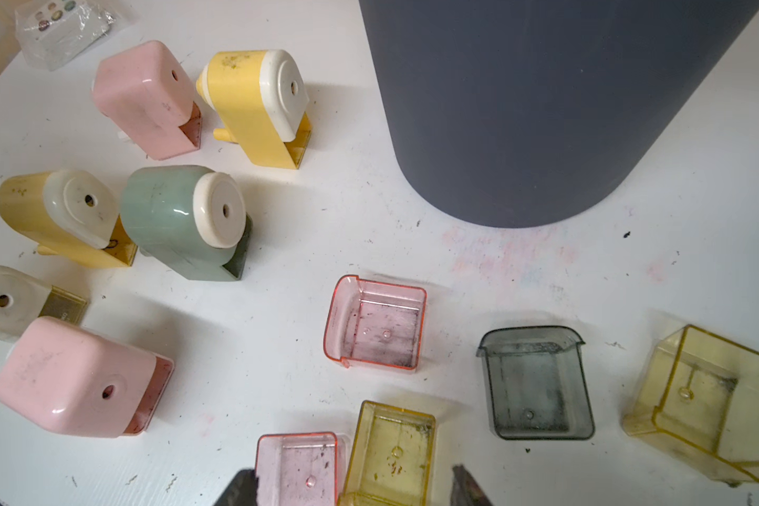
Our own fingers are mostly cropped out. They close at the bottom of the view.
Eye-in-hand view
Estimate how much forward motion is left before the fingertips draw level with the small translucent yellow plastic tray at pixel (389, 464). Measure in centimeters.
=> 9.1 cm
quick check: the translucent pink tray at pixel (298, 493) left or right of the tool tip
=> left
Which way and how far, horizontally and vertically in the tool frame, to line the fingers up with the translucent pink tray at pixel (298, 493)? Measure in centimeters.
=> left 3.8 cm, down 12.3 cm
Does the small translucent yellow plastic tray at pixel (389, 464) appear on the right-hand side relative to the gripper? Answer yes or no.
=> yes
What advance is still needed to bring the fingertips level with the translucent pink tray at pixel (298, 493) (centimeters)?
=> 8.9 cm
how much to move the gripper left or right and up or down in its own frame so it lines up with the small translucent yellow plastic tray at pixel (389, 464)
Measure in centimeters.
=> right 2.1 cm, down 10.0 cm
